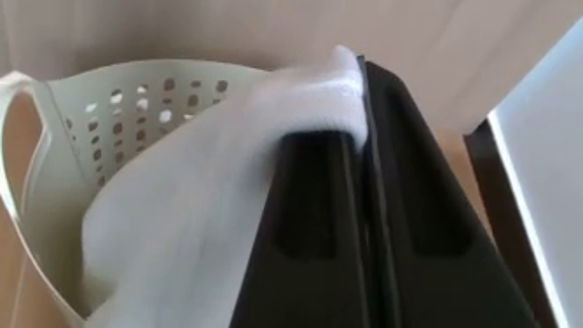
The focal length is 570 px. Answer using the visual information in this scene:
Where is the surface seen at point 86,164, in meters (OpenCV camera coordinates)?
(-0.266, 0.000, 0.757)

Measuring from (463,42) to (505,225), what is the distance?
1.222 feet

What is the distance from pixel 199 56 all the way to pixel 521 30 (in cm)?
53.8

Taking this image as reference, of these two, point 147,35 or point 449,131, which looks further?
point 449,131

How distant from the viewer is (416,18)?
0.886 m

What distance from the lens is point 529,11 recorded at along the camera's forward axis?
2.894ft

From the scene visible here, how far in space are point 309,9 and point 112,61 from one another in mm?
341

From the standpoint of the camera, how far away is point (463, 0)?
0.853 metres

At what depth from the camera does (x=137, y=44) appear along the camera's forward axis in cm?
92.4

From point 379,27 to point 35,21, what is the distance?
0.541 metres

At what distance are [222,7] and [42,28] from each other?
0.956 ft

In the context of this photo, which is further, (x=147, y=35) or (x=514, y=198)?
(x=514, y=198)

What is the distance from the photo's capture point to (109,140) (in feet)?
2.509

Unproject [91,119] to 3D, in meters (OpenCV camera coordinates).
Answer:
(-0.246, -0.056, 0.713)

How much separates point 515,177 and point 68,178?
78.7 cm

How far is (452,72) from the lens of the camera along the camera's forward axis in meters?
1.011

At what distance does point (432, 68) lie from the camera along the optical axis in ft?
3.292

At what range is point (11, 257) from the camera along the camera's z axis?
2.860 ft

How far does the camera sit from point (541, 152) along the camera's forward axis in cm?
100.4

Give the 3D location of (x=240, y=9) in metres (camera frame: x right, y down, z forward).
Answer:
(-0.076, -0.235, 0.852)
